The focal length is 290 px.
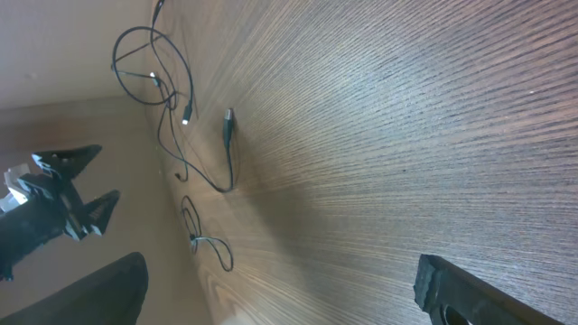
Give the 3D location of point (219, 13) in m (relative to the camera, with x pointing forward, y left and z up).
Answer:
(0.326, 0.075, 0.166)

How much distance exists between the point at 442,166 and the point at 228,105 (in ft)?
0.907

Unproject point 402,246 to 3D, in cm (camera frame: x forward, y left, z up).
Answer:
(19.3, -7.7, -5.6)

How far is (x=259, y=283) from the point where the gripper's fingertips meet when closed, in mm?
390

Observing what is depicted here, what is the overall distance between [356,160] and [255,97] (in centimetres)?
14.4

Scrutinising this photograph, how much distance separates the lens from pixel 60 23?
1.724 feet

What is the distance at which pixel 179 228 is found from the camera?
36.35 inches

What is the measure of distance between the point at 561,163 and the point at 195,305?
100.2 centimetres

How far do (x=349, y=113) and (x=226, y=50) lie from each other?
199mm

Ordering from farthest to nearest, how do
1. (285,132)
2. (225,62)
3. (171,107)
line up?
(171,107) → (225,62) → (285,132)

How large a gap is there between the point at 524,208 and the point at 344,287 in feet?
0.555

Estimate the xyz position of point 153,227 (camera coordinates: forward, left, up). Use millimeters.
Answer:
(892, 404, -200)

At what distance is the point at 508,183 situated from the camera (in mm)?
131

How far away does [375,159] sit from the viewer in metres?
0.193

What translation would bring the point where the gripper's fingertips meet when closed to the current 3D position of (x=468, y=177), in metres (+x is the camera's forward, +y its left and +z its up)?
(0.051, -0.091, 0.027)

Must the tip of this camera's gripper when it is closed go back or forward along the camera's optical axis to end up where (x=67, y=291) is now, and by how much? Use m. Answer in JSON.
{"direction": "back", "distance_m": 0.028}

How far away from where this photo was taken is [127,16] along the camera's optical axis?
1.858 feet

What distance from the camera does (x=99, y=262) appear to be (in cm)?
81.6

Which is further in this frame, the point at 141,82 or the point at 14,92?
the point at 141,82

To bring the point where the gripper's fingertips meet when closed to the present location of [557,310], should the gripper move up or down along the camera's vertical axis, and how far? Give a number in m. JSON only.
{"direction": "down", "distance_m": 0.031}

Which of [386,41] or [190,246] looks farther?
[190,246]

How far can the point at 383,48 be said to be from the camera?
0.166 m

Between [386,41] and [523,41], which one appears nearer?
[523,41]

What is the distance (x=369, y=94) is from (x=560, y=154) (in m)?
0.097

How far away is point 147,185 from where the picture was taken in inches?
35.41

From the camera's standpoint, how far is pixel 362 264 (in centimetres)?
23.2

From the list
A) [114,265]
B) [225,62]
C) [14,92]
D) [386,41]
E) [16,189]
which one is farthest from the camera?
[14,92]
